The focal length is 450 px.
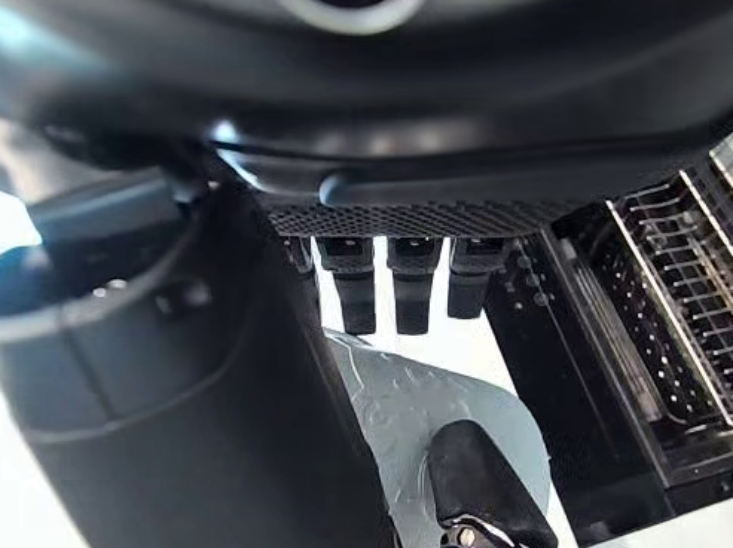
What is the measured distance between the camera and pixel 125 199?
0.178ft

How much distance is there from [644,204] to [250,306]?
63.1 cm

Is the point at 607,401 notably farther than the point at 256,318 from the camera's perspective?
Yes

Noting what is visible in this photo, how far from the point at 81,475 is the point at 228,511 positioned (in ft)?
0.06

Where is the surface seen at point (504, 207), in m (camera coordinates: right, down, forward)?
(0.024, -0.011, 0.076)

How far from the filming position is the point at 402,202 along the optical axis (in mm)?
67

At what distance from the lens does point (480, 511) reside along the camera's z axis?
80 millimetres

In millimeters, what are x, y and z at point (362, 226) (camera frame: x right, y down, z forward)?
(-1, -9, 84)

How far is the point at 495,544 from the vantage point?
75mm

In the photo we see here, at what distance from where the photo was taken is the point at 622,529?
0.35 m

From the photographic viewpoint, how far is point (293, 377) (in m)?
0.07

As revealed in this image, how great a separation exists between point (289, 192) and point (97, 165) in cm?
2.3

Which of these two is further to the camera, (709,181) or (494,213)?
(709,181)

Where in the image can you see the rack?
(698,312)

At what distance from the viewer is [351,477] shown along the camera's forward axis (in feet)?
0.24

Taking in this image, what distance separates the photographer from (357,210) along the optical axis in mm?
78

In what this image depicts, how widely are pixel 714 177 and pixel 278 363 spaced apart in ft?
2.27
